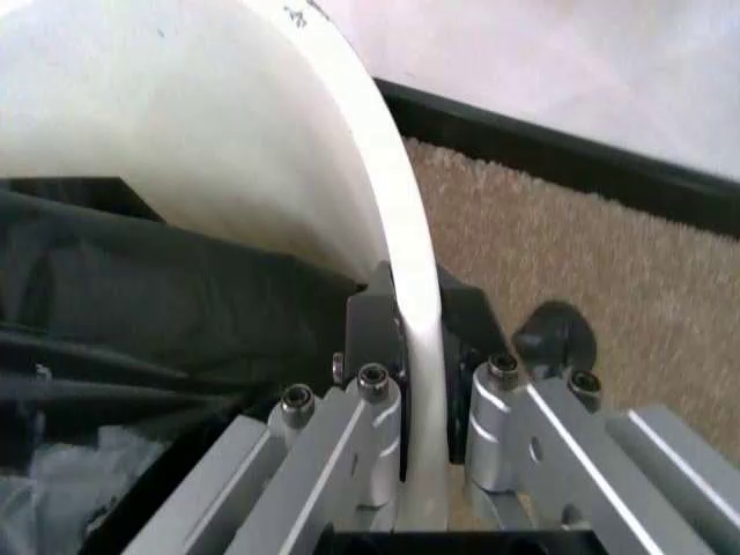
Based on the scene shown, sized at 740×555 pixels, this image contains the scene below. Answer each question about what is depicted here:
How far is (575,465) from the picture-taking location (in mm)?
63

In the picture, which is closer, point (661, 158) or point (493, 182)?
point (661, 158)

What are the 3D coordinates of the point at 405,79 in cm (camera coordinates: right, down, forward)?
(3.7, -13.8, 34.8)

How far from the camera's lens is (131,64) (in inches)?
6.37

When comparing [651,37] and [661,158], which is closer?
[651,37]

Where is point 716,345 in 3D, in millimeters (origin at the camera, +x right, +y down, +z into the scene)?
(287, 41, 304)

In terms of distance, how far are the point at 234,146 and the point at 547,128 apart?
0.262 meters

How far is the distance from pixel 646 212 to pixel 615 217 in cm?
2.5

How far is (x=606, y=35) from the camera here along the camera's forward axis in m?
0.234

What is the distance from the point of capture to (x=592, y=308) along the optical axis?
0.329m

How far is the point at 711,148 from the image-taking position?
0.264 meters

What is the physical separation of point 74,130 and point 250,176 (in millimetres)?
84

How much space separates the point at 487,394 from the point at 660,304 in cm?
32.5

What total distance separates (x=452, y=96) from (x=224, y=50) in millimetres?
244

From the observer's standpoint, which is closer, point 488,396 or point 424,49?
point 488,396

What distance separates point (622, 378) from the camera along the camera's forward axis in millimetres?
312

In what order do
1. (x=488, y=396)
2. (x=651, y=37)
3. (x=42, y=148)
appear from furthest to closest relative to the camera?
(x=651, y=37) > (x=42, y=148) > (x=488, y=396)

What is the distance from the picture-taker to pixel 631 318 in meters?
0.320

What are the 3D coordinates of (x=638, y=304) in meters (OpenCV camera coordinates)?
(0.236, 0.017, 0.322)

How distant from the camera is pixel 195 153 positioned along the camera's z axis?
0.629ft

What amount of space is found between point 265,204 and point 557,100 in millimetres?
233

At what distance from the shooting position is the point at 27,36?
15.4 cm

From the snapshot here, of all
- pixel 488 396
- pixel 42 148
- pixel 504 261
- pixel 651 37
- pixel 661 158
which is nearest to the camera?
pixel 488 396
